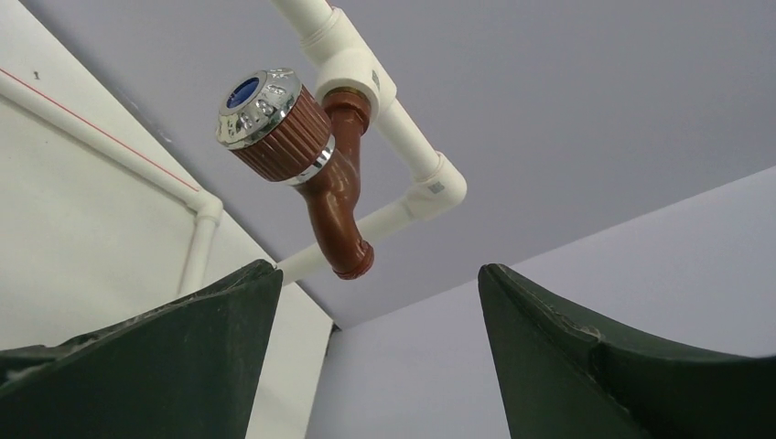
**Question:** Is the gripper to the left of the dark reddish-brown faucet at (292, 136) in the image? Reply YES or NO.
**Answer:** NO.

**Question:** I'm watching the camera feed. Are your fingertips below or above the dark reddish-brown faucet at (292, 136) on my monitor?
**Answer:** Below.

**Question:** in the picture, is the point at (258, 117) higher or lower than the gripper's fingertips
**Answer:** Higher.

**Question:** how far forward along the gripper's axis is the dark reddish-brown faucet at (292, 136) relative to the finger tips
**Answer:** Approximately 3.1 centimeters.

